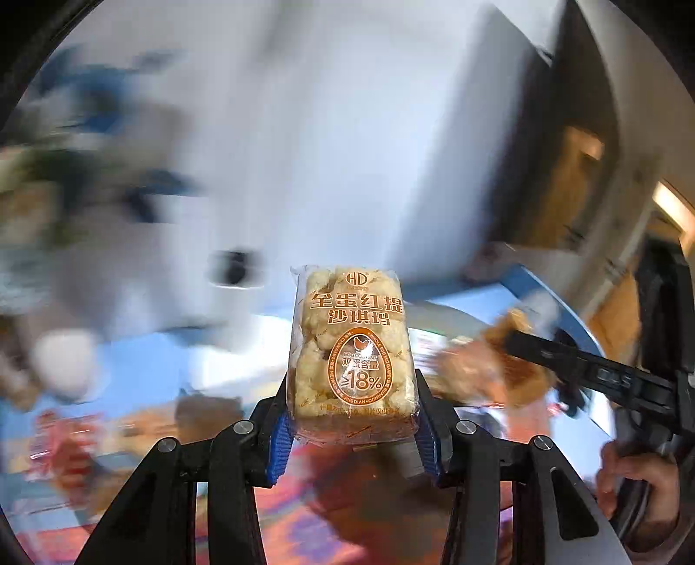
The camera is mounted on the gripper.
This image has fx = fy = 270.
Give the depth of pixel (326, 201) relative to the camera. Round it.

~29cm.

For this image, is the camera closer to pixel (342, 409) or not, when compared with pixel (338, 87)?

Yes.

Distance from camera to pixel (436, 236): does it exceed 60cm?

No.

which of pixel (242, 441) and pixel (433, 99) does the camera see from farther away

Pixel (433, 99).

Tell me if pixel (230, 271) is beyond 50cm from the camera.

No.

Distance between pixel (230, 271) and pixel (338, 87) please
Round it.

~21cm.

